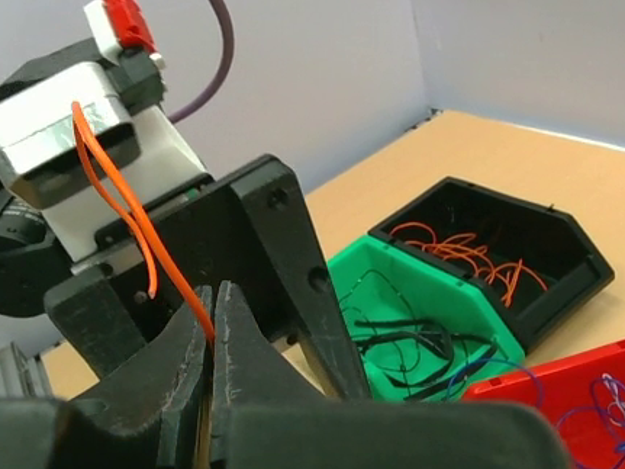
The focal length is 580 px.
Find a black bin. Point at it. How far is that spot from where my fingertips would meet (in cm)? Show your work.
Where the fingertips would meet: pixel (217, 299), depth ≈ 14.9 cm
Black bin: pixel (545, 235), depth ≈ 52.8 cm
Forward = object depth - fingertip depth = 52.8 - 14.9 = 37.9 cm
Right of the fingertips ≈ 29.1 cm
Down from the fingertips ≈ -0.9 cm
Straight-line distance = sqrt(forward^2 + right^2 + down^2) = sqrt(37.9^2 + 29.1^2 + (-0.9)^2) = 47.8 cm
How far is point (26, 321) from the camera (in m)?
0.771
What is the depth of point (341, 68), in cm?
84.8
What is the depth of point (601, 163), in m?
0.670
